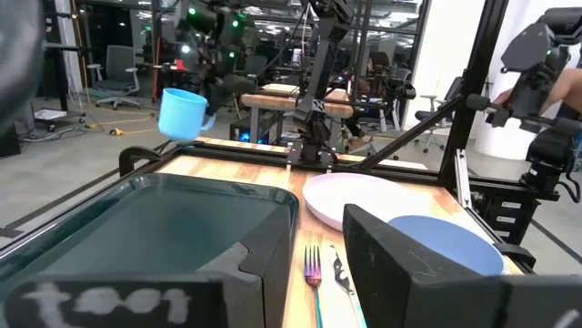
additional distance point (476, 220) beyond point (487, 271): 9.6 inches
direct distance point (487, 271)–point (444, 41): 172.8 inches
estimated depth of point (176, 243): 17.8 inches
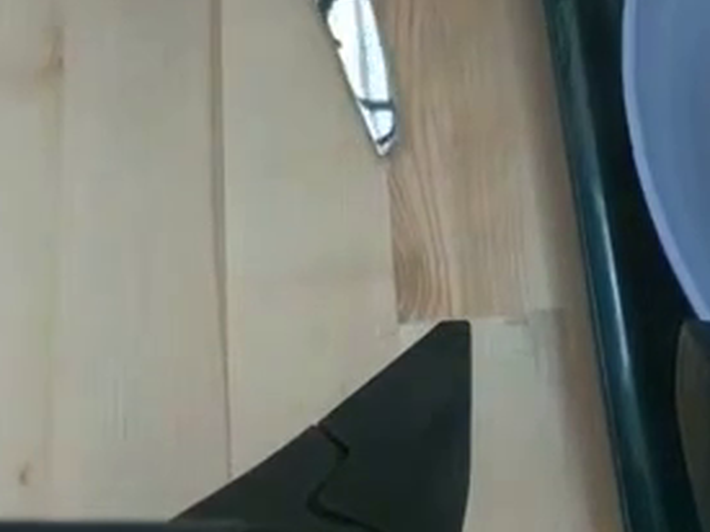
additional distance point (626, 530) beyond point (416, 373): 4.5 inches
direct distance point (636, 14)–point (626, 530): 5.0 inches
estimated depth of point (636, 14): 7.8 inches
